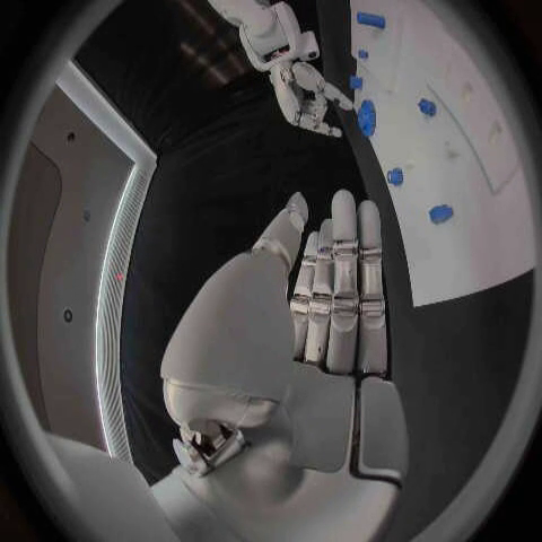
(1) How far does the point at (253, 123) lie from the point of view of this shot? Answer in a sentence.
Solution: The point at (253, 123) has a depth from the camera of 34 inches.
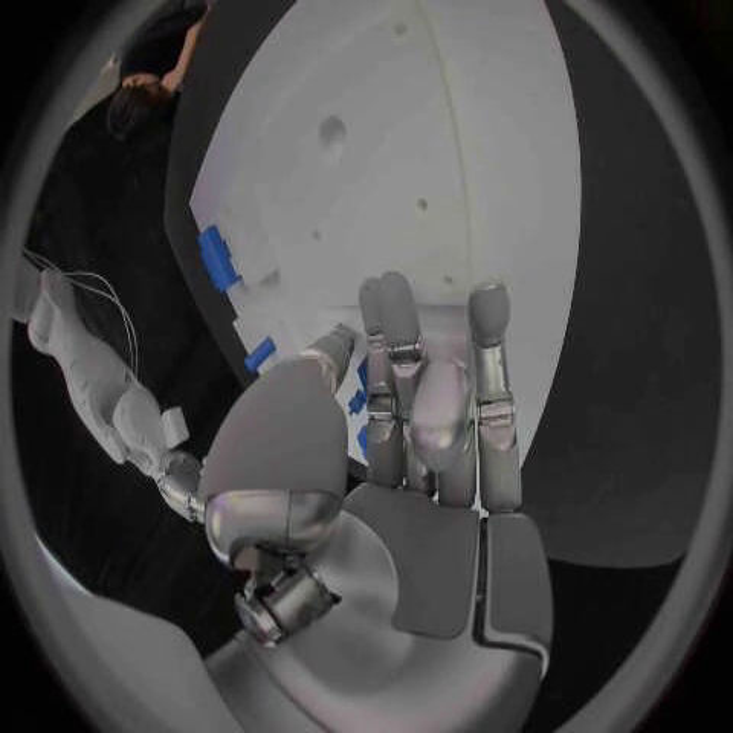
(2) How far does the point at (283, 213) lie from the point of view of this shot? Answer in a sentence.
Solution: The point at (283, 213) has a depth from the camera of 5 inches.
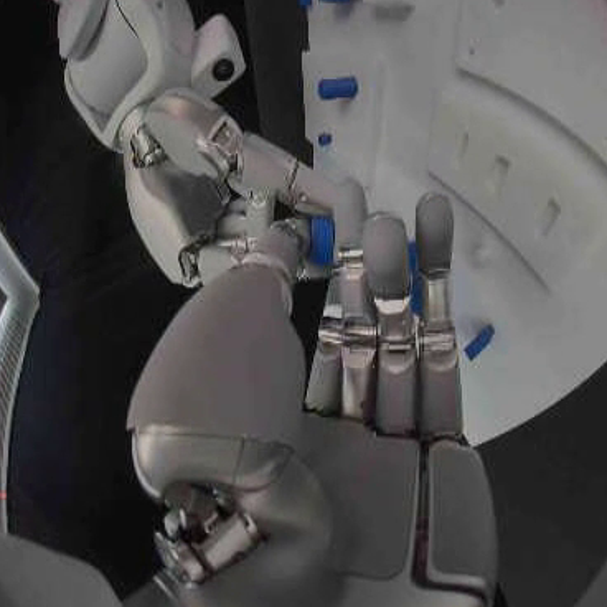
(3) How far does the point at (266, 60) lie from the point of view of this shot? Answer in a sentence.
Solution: The point at (266, 60) has a depth from the camera of 14 inches.
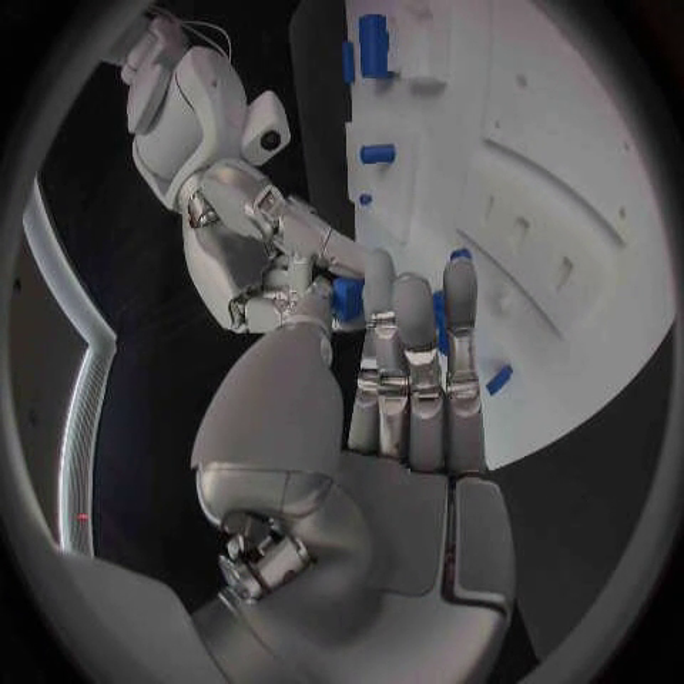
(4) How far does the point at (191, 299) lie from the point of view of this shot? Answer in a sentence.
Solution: The point at (191, 299) has a depth from the camera of 38 inches.
